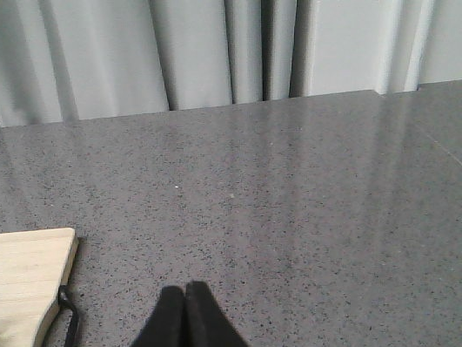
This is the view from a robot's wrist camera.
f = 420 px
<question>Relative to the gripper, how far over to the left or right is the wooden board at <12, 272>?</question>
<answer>Left by 160 mm</answer>
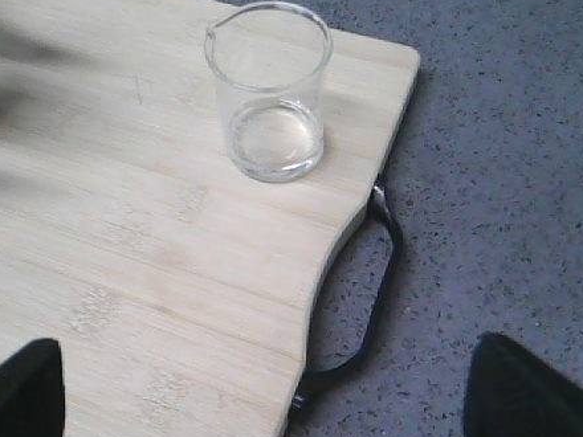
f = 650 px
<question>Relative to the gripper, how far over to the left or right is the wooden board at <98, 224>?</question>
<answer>Left by 73 mm</answer>
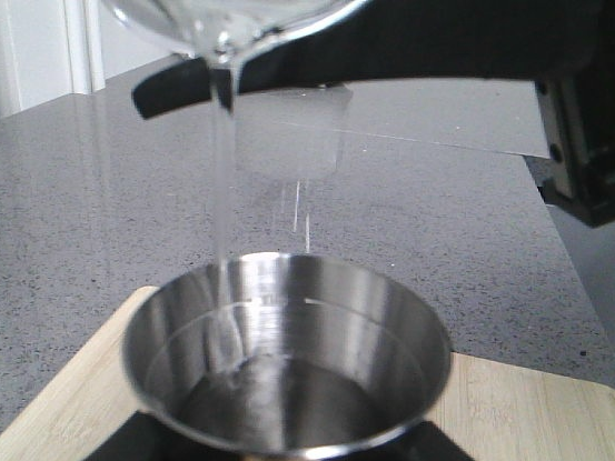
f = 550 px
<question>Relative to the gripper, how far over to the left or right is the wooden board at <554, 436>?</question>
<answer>Right by 132 mm</answer>
